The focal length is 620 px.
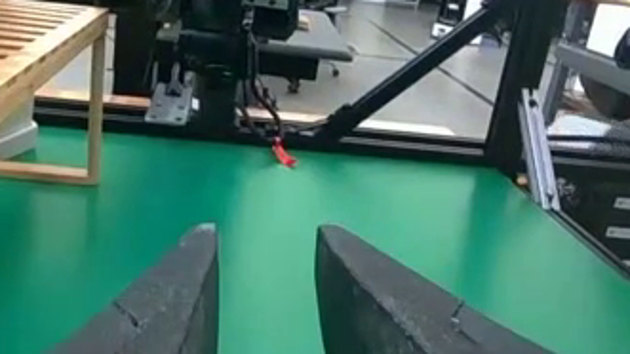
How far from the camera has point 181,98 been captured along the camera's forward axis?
0.849 metres

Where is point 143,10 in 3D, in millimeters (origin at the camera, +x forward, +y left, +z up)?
(558, 161, 157)

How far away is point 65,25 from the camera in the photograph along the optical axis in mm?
423

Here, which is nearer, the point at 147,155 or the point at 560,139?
the point at 147,155

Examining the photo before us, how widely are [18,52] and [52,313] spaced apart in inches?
6.76

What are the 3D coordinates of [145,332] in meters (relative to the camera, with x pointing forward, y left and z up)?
(0.066, 0.018, -0.017)

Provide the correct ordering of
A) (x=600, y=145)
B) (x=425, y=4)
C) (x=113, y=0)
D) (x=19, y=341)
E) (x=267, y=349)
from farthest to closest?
(x=425, y=4) > (x=600, y=145) > (x=113, y=0) > (x=267, y=349) > (x=19, y=341)

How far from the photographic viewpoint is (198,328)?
2.90 inches

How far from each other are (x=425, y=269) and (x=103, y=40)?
0.345 meters

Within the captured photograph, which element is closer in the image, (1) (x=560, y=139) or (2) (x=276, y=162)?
(2) (x=276, y=162)

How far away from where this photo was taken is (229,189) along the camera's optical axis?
62.9cm

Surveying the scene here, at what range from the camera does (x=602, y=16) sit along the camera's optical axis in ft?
11.752

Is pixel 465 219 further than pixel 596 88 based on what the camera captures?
No

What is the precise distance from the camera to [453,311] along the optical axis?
7.7 centimetres

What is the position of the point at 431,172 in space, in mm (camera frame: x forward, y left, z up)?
(778, -136, 7)

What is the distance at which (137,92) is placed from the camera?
3.669ft

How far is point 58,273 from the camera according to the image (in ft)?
1.417

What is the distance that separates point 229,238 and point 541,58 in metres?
0.476

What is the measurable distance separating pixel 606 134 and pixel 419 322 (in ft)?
3.120

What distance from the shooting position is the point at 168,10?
51.0 cm

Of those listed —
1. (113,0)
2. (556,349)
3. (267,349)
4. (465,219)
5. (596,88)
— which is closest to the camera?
(267,349)

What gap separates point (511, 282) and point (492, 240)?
79mm

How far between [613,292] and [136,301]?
0.558m
